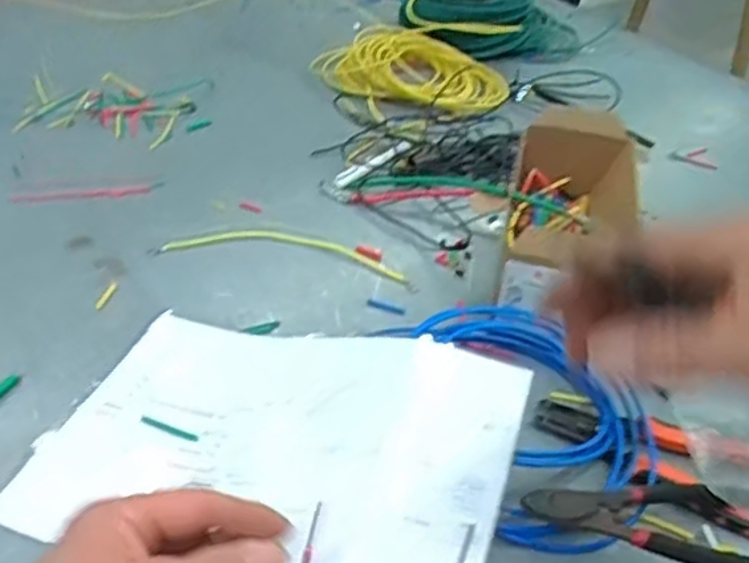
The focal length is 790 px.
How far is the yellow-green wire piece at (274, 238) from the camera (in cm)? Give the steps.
Edge pixels: (159, 247), (412, 284)
Real size ≈ 23.2 cm
Size in the image = √((412 - 159)² + (284 - 247)²) = 256 px
Distance = focal length × real size / size in the image = 790 × 23.2 / 256 = 71.6 cm
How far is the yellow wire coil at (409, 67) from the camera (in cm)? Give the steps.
Edge pixels: (322, 80), (492, 67)
Real size ≈ 21.8 cm
Size in the image = √((492 - 322)² + (80 - 67)²) = 170 px
Distance = focal length × real size / size in the image = 790 × 21.8 / 170 = 101.3 cm
